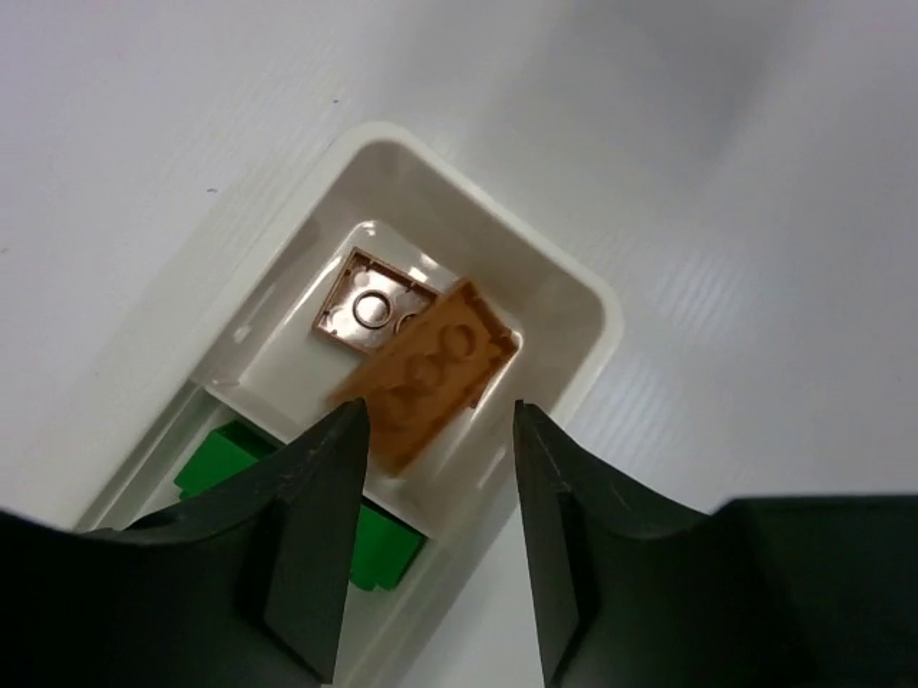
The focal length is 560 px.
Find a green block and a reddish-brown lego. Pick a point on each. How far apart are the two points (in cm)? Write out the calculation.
Green block: pixel (231, 447), depth ≈ 16.3 cm
Reddish-brown lego: pixel (435, 369), depth ≈ 17.6 cm
Gap across the image ≈ 6.3 cm
Depth gap = 17.6 - 16.3 = 1.3 cm
Straight-line distance = √(gap across the image² + depth gap²) = √(6.3² + 1.3²) = 6.4 cm
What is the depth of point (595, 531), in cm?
6.3
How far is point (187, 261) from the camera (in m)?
0.20
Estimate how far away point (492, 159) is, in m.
0.22
